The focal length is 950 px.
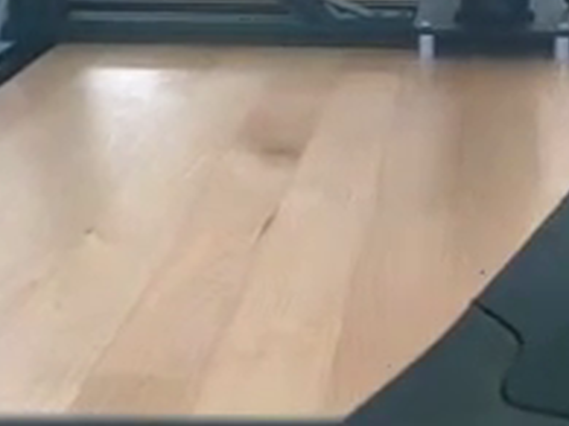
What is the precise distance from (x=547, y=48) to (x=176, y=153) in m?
0.31

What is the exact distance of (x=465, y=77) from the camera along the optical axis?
69.0 centimetres

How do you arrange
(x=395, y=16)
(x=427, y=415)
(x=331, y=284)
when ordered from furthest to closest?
(x=395, y=16), (x=331, y=284), (x=427, y=415)

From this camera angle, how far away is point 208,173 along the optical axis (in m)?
0.57

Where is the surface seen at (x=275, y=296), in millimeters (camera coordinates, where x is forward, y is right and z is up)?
(450, -2, -37)

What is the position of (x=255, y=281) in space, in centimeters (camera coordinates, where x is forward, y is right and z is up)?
(46.5, -1.1, -3.1)

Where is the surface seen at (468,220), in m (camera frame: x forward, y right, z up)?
(0.498, 0.096, -0.004)

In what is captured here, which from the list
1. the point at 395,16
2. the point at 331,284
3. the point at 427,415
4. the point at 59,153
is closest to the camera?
the point at 427,415

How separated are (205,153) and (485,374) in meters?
0.54

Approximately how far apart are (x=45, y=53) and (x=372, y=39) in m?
0.25

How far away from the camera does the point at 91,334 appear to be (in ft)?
1.44

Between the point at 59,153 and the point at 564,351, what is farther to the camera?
the point at 59,153

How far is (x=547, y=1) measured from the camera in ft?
2.45

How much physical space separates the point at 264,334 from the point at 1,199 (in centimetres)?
20.6

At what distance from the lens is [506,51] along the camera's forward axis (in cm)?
73.6

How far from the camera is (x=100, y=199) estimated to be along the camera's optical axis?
555 mm

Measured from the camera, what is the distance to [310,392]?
15.28 inches

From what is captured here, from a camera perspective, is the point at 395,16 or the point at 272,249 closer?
the point at 272,249

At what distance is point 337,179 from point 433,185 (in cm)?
5.6

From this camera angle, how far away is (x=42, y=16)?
2.627 feet

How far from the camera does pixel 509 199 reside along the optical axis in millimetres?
515

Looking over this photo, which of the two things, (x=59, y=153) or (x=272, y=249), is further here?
(x=59, y=153)

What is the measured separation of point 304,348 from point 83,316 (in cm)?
10.1
